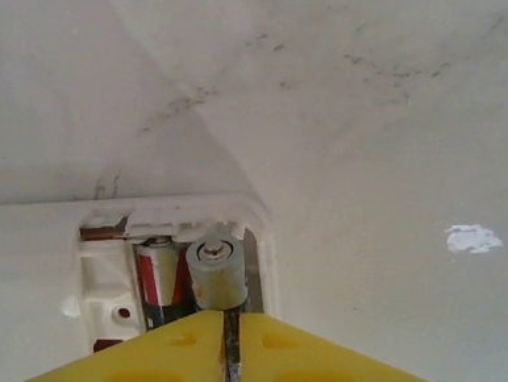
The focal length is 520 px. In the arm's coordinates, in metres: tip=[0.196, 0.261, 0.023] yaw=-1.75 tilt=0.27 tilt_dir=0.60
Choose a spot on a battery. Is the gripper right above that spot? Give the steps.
Battery: at (217, 274)
Going straight down, the gripper lands at: (240, 312)
Gap right in the picture ≈ -0.002 m
Gap up in the picture ≈ 0.014 m
Picture right, in the arm's axes = (cos(yaw), sin(yaw)) = (cos(-1.75), sin(-1.75)) = (-0.178, -0.984)
Picture up, in the arm's axes = (-sin(yaw), cos(yaw)) = (0.984, -0.178)
Move = gap right × picture right + gap up × picture up = -0.002 × (-0.178, -0.984) + 0.014 × (0.984, -0.178) = (0.014, -0.001) m
Goal = tip + move = (0.196, 0.261) + (0.014, -0.001) = (0.210, 0.260) m
Length of the move = √(0.014² + (-0.001)²) = 0.014 m
Lined up (within 0.02 m)? 0.014 < 0.02, so yes
